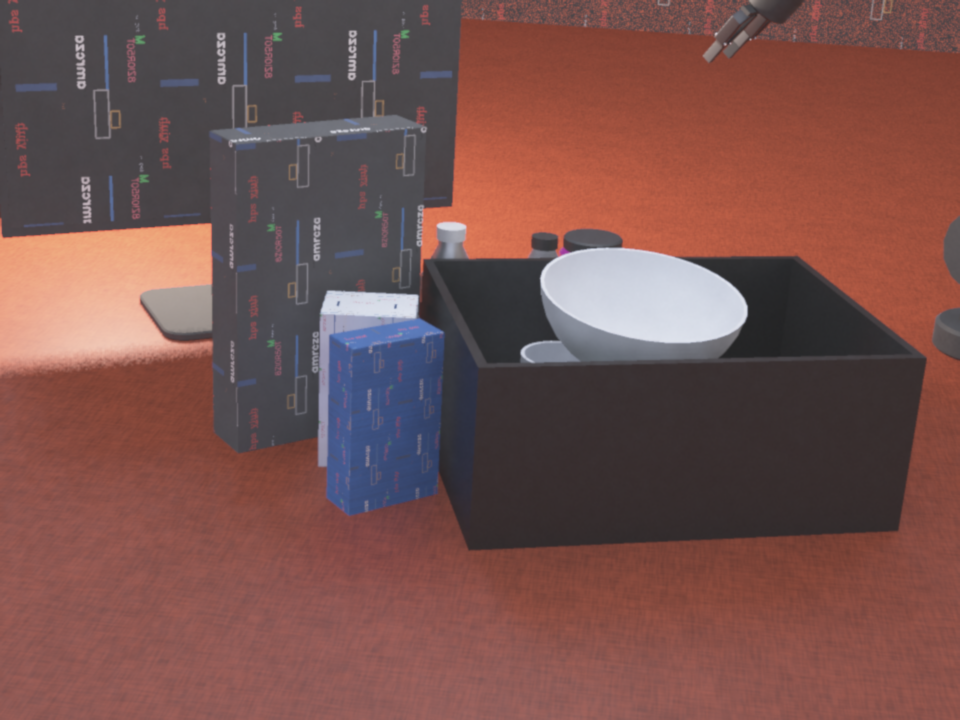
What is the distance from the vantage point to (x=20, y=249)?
2050 millimetres

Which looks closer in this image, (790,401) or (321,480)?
(790,401)

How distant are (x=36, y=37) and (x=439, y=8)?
473 mm

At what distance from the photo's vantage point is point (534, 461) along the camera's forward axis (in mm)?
1298

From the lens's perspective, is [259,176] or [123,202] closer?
[259,176]

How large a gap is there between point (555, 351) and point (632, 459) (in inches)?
8.88

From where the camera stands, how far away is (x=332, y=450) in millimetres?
1371

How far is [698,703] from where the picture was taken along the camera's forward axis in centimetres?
111.5

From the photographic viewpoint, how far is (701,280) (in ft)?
4.93

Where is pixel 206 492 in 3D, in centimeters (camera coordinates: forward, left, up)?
(139.6, 25.1, -12.1)

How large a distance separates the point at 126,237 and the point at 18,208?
16.61 inches

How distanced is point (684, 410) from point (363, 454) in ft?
0.94

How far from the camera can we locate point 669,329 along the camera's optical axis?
4.950ft

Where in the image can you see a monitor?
(188, 73)

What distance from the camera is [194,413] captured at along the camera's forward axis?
156.4 centimetres

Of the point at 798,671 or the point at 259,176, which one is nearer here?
the point at 798,671

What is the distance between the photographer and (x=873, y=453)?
1.36m

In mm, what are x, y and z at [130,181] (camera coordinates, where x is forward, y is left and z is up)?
(1746, 400, 204)
